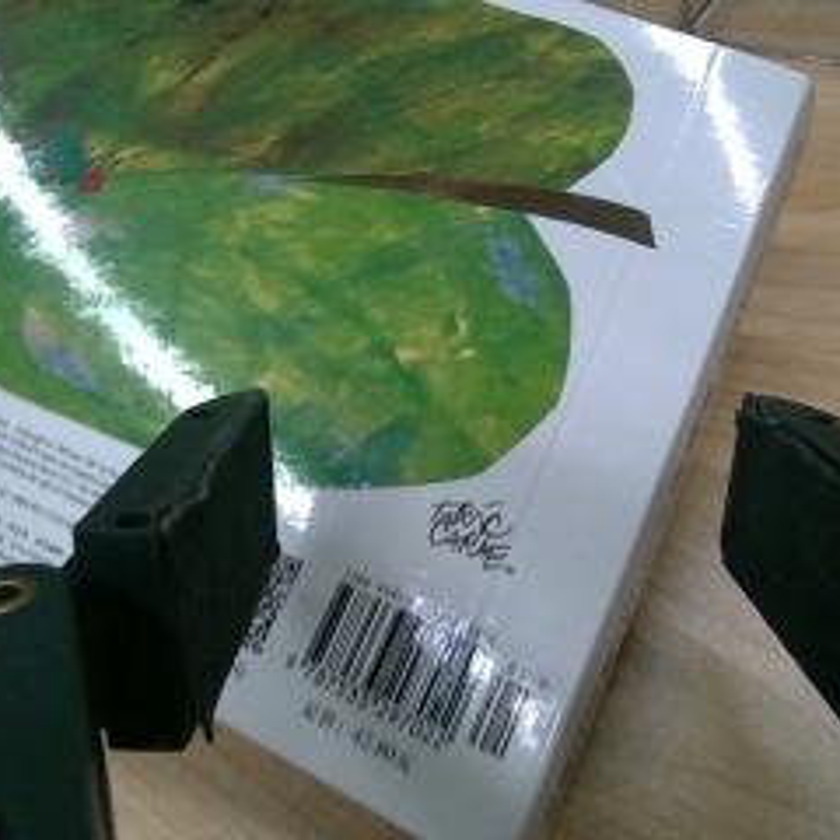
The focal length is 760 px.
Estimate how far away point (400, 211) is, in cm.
12.2
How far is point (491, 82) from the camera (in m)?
0.127
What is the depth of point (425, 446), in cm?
11.0
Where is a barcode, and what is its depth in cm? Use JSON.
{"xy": [407, 659], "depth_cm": 10.2}
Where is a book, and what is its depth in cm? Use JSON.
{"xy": [397, 211], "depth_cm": 12.2}
